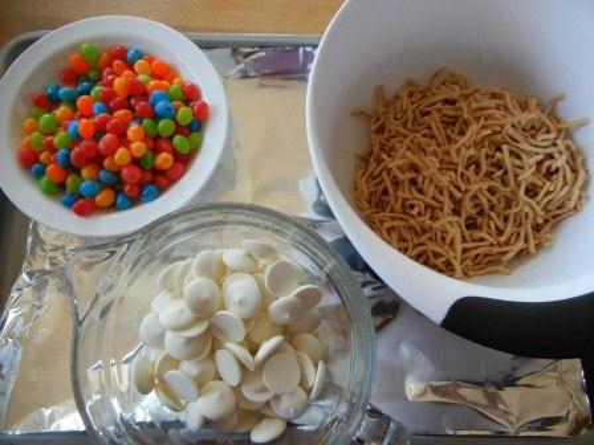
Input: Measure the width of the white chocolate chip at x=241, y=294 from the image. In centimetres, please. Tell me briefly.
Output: Looks like 2.7 centimetres.
